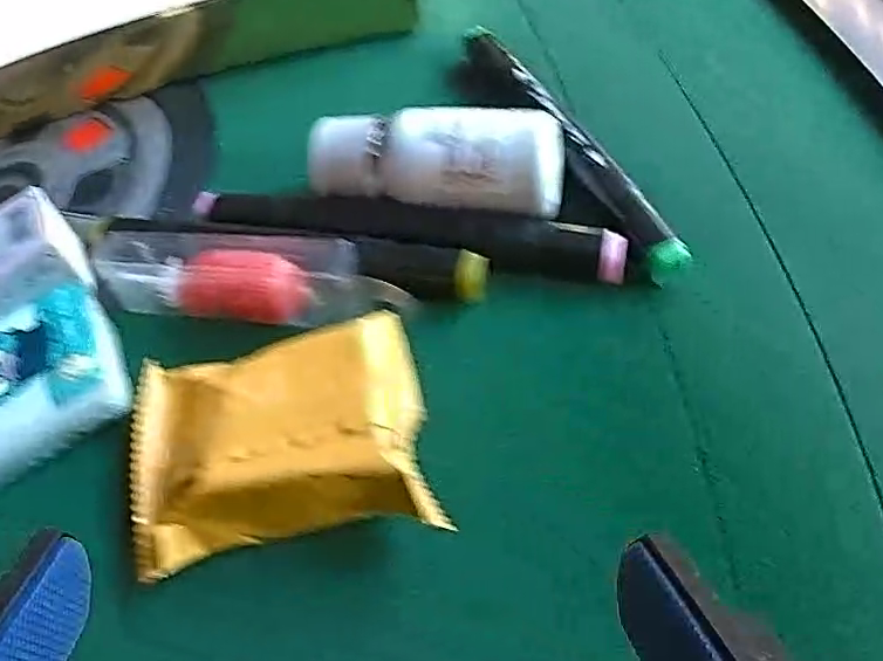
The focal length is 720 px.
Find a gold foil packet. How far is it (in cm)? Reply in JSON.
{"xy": [282, 449], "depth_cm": 16.9}
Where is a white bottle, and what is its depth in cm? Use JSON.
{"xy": [440, 163], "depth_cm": 21.3}
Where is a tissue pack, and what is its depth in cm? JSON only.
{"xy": [19, 397], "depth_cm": 21.0}
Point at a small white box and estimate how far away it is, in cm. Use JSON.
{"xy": [7, 256], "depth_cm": 22.7}
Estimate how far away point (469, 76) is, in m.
0.283
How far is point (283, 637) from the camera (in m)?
0.169
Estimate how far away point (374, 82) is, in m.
0.295
